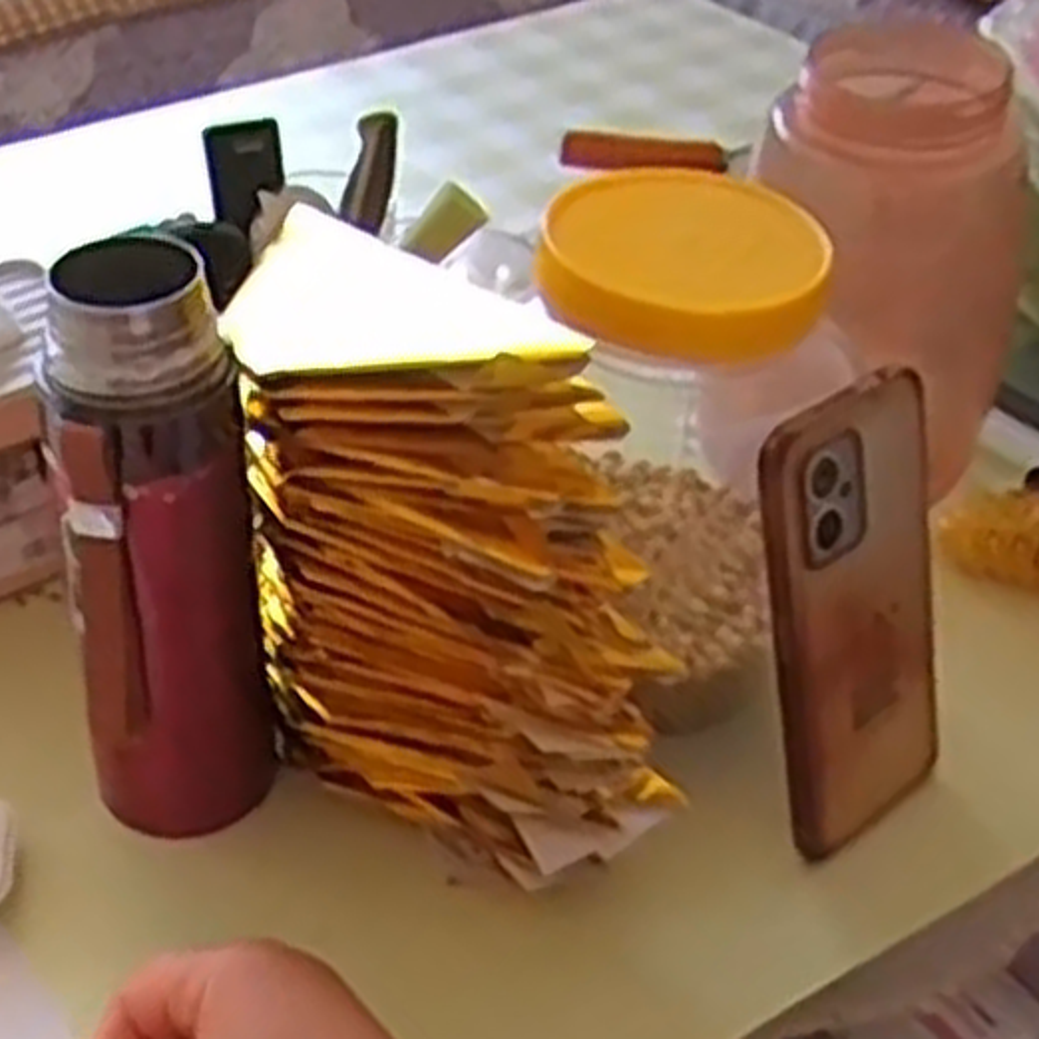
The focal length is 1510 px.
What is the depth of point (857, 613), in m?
0.514
